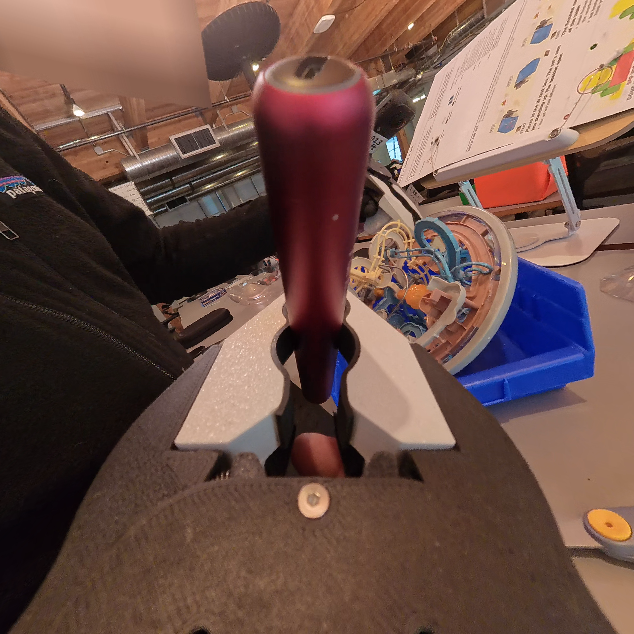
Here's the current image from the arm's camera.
- camera to the blue bin at 535,343 distance pls
Use a full sentence.
- From the lens, the blue bin at 535,343 is about 26.6 cm away.
- what depth is the spot at pixel 96,131 at
Use a full sentence.
- Looking through the camera, the spot at pixel 96,131 is about 406.9 cm away.
- Next: the spot at pixel 473,5 or the spot at pixel 100,612, which is closer to the camera? Use a full sentence.
- Depth-wise, of the spot at pixel 473,5 and the spot at pixel 100,612, the nearer is the spot at pixel 100,612.
- Which one is more distant from the lens: the yellow-and-grey disc at 609,535 or the red screwdriver handle at 314,192? Use a full sentence.
- Of the yellow-and-grey disc at 609,535 and the red screwdriver handle at 314,192, the one farther from the camera is the yellow-and-grey disc.
